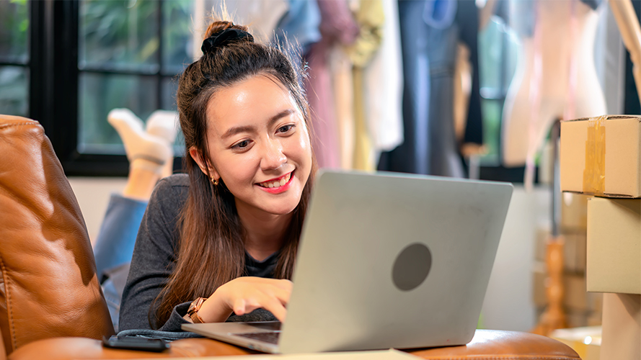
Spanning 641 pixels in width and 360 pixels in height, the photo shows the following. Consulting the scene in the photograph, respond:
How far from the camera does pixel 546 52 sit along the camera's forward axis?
2.16 m

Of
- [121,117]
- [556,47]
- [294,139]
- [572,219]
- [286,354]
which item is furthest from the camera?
[572,219]

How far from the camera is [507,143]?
7.35 feet

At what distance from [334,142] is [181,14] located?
0.98 metres

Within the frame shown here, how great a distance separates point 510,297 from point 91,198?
2.15m

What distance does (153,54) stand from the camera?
8.44ft

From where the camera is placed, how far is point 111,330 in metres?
0.94

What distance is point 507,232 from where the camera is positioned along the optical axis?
9.81 feet

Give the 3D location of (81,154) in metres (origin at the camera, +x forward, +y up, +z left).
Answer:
(2.38, 0.11, 1.02)

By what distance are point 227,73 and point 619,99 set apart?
67.3 inches

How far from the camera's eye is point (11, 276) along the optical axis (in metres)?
0.85

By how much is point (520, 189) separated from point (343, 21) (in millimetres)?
1440

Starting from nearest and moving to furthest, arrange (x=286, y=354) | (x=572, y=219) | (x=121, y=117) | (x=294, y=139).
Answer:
(x=286, y=354)
(x=294, y=139)
(x=121, y=117)
(x=572, y=219)

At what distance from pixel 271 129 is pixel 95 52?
1.82m

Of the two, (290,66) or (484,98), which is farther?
(484,98)

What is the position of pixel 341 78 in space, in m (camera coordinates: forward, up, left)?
(2.31, 0.42, -0.09)

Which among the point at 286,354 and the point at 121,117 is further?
the point at 121,117

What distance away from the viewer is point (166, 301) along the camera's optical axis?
0.98 meters

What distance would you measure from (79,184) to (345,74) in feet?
3.94

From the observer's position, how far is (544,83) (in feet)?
7.02

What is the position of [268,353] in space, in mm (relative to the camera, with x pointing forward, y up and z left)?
(637, -198, 59)

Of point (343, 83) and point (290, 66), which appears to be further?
point (343, 83)

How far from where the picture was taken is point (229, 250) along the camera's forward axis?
1.09 metres
